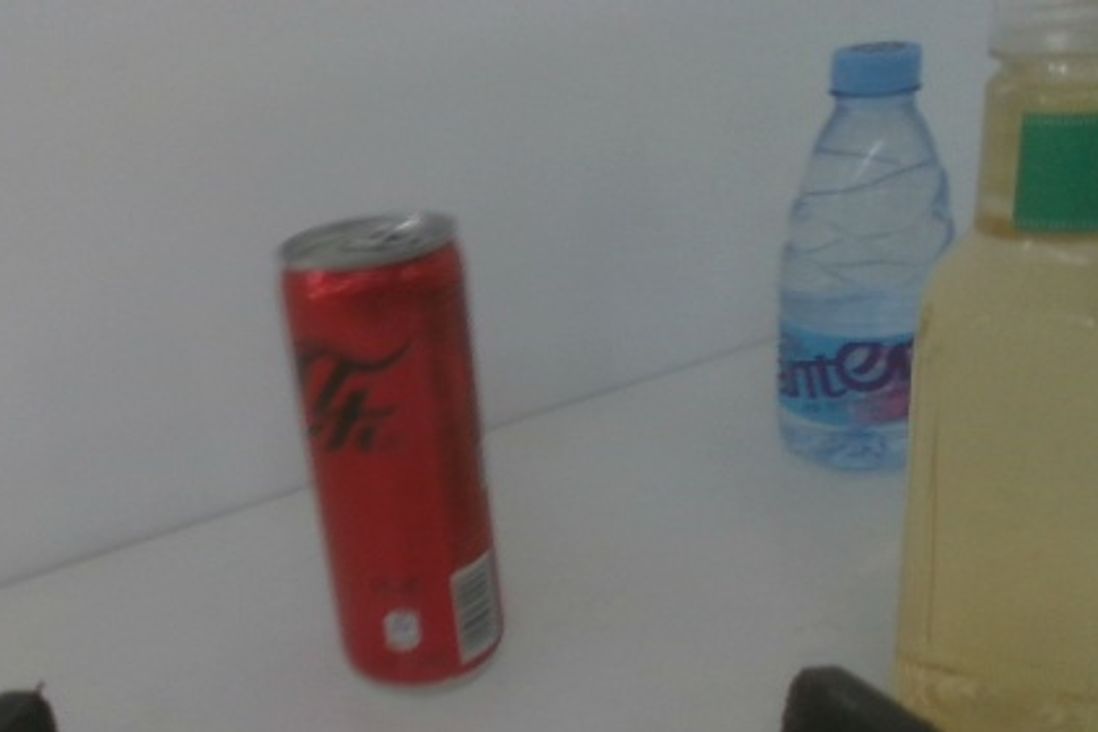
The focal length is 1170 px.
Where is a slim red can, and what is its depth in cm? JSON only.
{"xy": [395, 447], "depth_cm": 33.9}
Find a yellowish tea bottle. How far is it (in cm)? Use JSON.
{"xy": [1042, 390], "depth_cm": 27.7}
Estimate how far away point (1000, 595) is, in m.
0.317
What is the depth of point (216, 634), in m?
0.448
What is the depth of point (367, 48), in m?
0.482
